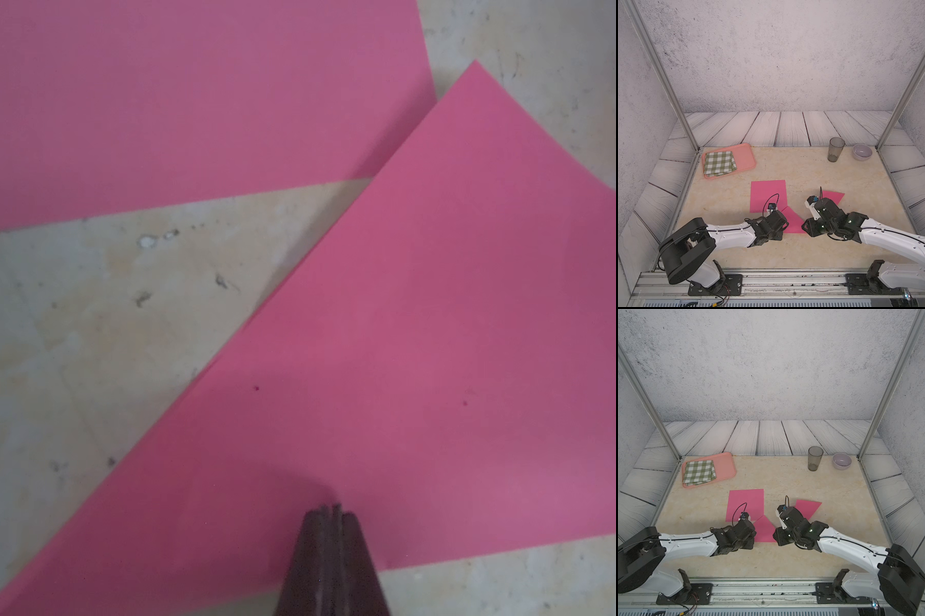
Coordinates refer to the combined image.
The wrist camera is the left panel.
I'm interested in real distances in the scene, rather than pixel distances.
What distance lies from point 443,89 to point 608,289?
0.078 m

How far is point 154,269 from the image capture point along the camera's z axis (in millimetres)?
87

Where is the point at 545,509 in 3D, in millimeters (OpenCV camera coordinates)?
(73, 58, 102)

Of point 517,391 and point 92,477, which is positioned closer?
point 92,477

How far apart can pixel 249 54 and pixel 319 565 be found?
11.6 cm

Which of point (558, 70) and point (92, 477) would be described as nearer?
point (92, 477)

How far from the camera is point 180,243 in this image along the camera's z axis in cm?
8.9

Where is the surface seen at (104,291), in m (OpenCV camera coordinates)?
(-0.049, -0.004, 0.085)

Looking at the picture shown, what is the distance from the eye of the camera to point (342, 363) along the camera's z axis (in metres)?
0.094

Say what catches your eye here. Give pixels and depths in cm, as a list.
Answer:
- triangle (481, 319): 10.1 cm
- flat pink square sheet (109, 106): 8.7 cm

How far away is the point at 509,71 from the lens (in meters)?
0.110

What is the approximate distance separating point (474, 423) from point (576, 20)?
0.129 metres

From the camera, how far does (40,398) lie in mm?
81

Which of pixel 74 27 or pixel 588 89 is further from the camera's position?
pixel 588 89

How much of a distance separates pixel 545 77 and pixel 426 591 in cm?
15.3

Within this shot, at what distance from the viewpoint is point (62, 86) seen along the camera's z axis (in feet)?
0.279

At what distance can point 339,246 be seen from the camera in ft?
0.311

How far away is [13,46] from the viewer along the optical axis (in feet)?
0.274
